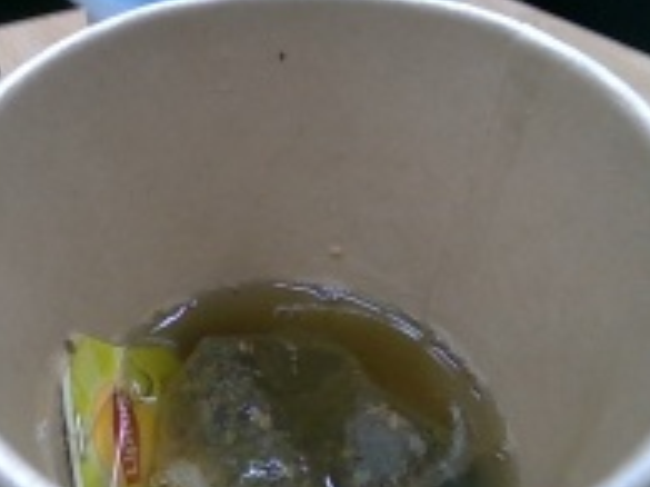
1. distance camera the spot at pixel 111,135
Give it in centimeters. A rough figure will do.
9 centimeters
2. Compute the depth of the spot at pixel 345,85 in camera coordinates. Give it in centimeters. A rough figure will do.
10 centimeters
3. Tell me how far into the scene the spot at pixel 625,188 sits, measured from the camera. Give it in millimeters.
82 millimeters
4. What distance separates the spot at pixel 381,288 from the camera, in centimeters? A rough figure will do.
13 centimeters
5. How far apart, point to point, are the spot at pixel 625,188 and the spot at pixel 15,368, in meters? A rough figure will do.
0.07 meters
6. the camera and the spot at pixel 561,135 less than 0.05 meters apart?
no
